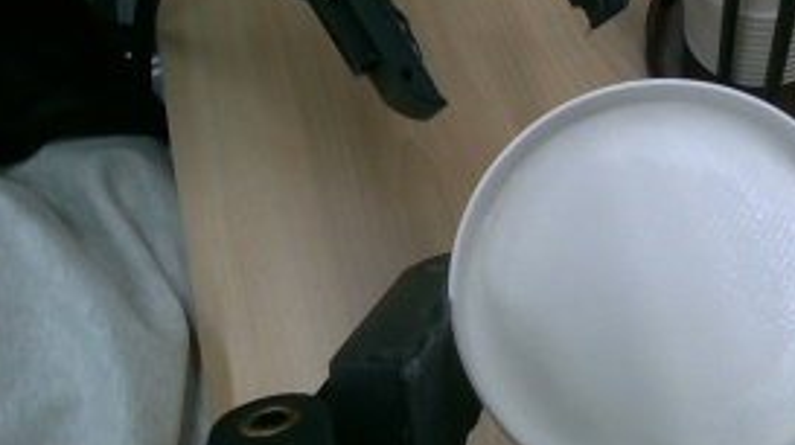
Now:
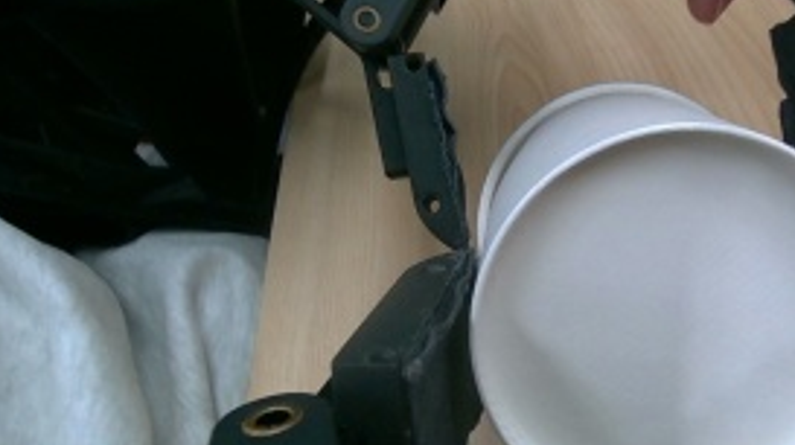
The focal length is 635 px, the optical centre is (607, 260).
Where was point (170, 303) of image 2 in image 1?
[92, 200]
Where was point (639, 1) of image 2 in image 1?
out of view
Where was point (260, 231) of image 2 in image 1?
[148, 133]
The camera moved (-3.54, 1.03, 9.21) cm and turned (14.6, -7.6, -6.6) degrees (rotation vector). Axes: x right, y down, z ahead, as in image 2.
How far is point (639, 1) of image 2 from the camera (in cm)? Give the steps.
Same point in image 1: out of view, so can't triangulate
Estimated depth ≈ 36.1 cm
